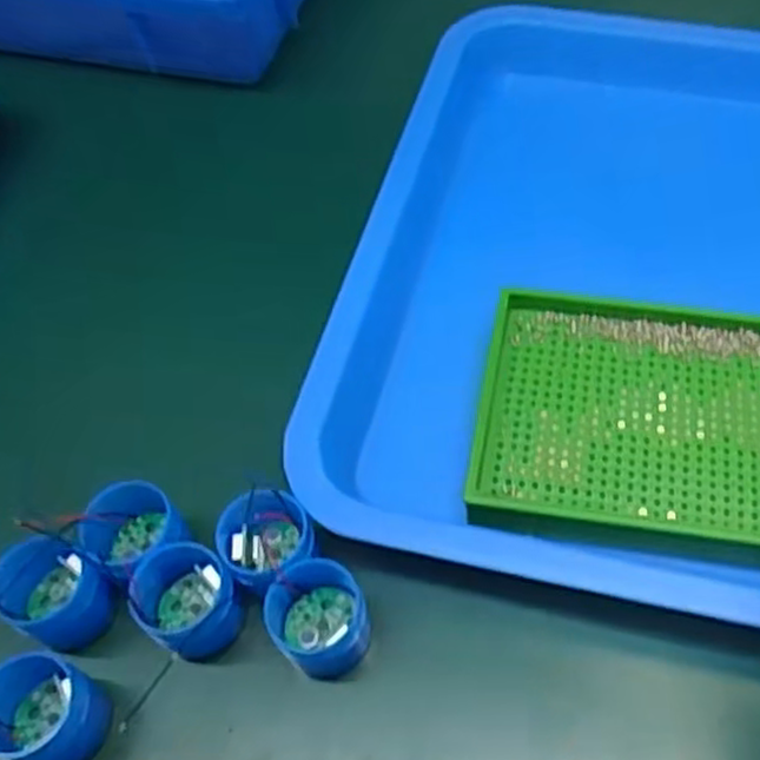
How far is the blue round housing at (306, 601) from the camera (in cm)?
27.2
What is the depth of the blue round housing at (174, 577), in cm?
27.6
